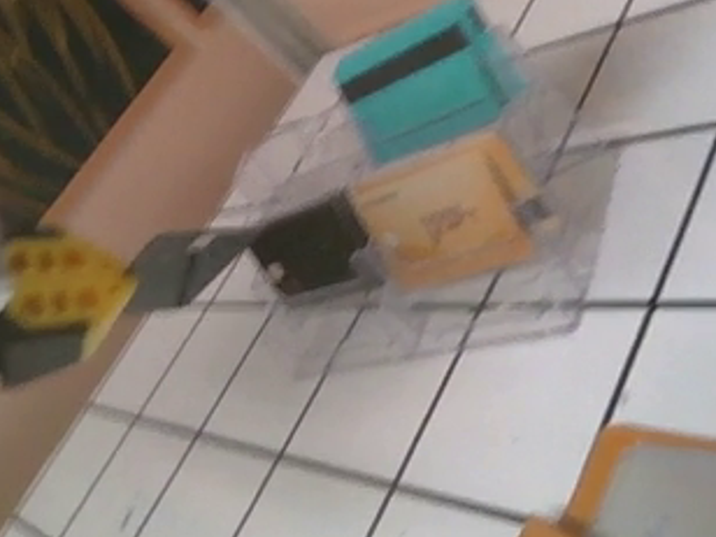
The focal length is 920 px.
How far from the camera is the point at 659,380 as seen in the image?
35.6 cm

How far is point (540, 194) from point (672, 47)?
0.469 feet

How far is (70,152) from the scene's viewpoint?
31.87 inches

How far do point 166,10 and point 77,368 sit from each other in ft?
1.144

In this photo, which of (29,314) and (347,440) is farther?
(347,440)

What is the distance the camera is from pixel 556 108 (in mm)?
525

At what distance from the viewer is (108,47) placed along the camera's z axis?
83.2 centimetres

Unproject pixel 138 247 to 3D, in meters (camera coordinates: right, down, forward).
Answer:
(-0.202, -0.020, 0.837)

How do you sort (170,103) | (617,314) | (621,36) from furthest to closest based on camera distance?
(170,103), (621,36), (617,314)

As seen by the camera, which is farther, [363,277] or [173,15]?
[173,15]

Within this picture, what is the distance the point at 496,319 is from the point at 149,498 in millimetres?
264

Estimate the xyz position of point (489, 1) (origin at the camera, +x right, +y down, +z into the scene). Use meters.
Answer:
(0.099, -0.203, 0.688)

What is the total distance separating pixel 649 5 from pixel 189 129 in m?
0.481

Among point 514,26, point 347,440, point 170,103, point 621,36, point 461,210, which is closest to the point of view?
point 461,210

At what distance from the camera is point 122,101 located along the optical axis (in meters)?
0.838

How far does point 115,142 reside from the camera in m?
0.831

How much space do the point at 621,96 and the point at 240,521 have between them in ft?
0.993

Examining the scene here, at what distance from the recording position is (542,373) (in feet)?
1.319

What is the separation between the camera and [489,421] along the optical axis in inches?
16.02

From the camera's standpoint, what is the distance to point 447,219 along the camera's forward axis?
43.1cm

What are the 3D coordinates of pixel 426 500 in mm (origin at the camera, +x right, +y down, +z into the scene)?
(29, 99, 404)

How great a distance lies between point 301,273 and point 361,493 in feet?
0.437

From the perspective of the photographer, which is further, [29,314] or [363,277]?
[363,277]
